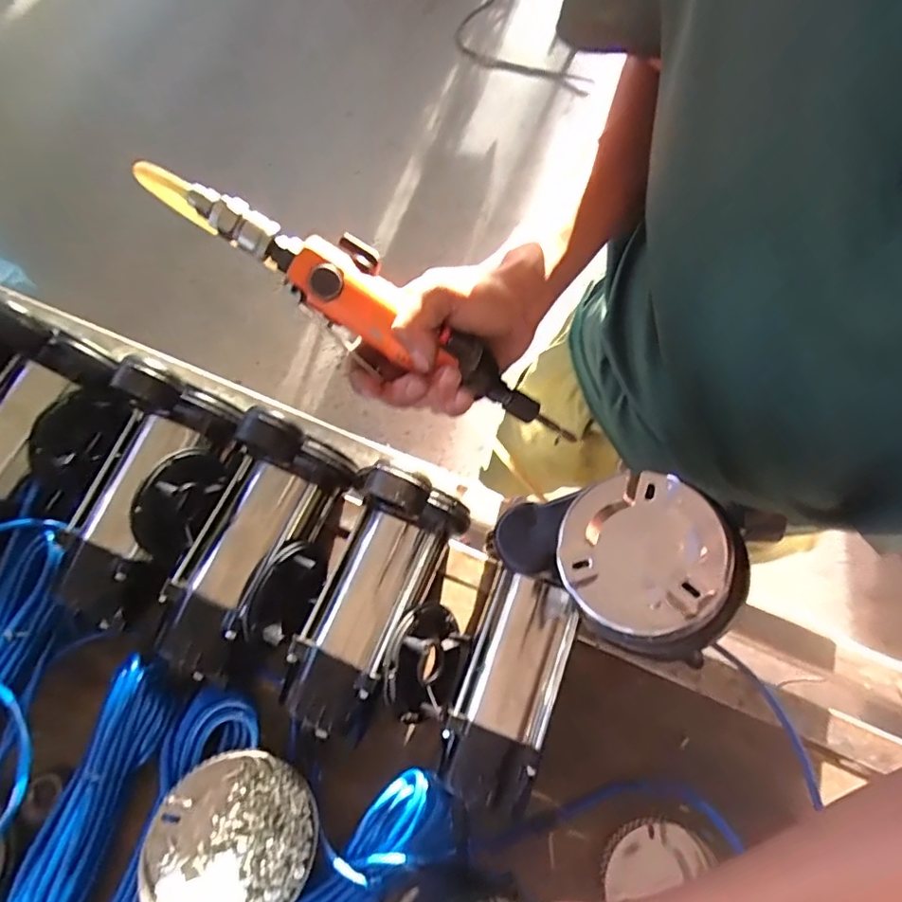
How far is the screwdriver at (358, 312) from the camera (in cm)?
34.1
